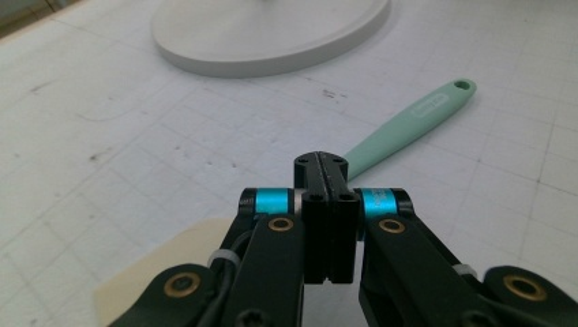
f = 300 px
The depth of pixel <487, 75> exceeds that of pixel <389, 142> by 2.9 centimetres.
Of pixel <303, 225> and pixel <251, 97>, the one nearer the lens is pixel <303, 225>.
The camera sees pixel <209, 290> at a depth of 5.3 centimetres.
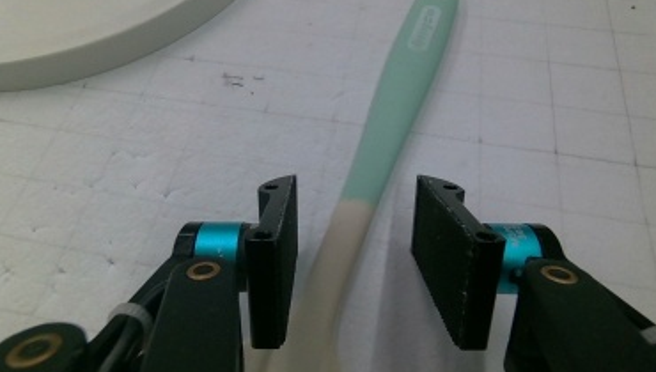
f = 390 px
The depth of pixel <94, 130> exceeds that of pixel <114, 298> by 2.6 centimetres.
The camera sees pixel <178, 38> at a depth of 14.8 centimetres.
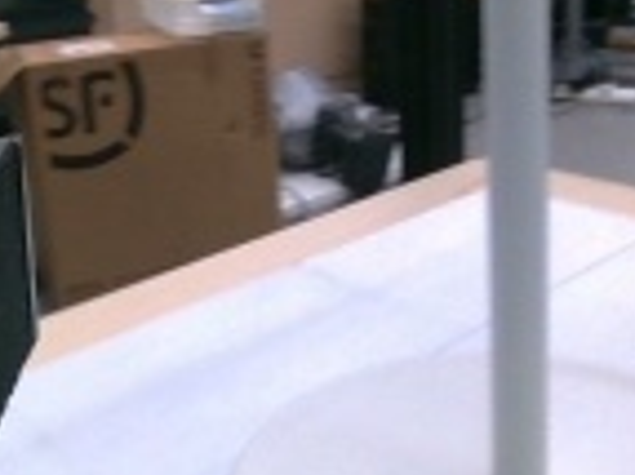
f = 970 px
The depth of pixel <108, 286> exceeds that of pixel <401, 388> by 159.3 centimetres.
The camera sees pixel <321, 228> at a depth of 68.7 centimetres.
